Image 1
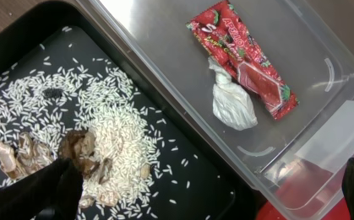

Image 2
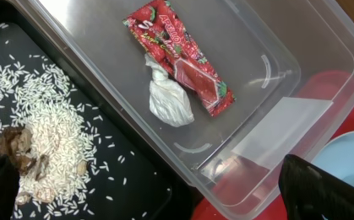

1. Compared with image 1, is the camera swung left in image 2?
no
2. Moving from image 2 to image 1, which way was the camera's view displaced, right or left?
left
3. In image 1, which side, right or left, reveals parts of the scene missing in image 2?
left
